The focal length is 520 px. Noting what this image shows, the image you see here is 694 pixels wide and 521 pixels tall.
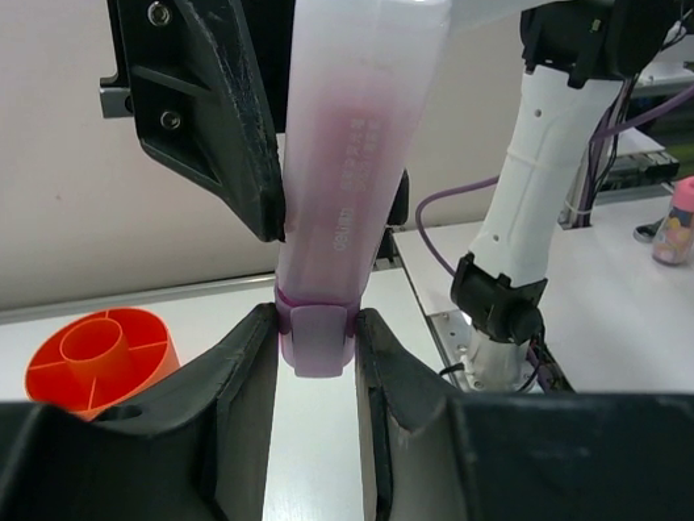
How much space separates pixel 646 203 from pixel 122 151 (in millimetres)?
832

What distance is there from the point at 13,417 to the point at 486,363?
22.10 inches

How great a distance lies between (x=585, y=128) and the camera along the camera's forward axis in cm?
41.3

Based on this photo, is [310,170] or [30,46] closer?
[310,170]

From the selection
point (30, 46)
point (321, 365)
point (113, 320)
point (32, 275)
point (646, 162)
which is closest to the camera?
point (321, 365)

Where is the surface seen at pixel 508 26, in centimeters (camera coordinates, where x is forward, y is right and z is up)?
(68.4, 21.4, 31.1)

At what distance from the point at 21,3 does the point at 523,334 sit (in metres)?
0.655

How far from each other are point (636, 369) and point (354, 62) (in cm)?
62.9

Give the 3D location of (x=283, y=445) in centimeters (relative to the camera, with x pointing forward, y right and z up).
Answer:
(54.4, -6.8, -19.7)

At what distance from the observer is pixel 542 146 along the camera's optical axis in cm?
42.7

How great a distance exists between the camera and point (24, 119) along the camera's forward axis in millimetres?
636

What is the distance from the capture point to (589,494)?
0.101 feet

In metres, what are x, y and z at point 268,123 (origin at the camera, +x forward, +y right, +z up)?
(0.104, -0.016, 0.028)

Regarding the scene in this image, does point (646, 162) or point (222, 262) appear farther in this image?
point (646, 162)

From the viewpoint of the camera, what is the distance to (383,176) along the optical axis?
109 millimetres

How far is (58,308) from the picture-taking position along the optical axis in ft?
2.512

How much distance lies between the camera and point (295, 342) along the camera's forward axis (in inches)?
5.67

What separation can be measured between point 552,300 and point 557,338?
0.072 meters

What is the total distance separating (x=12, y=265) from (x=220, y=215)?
32.0cm

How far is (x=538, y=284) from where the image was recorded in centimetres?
49.8

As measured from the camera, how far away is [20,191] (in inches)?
27.16

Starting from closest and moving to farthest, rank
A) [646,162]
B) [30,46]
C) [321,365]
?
[321,365], [30,46], [646,162]

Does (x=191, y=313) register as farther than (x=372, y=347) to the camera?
Yes
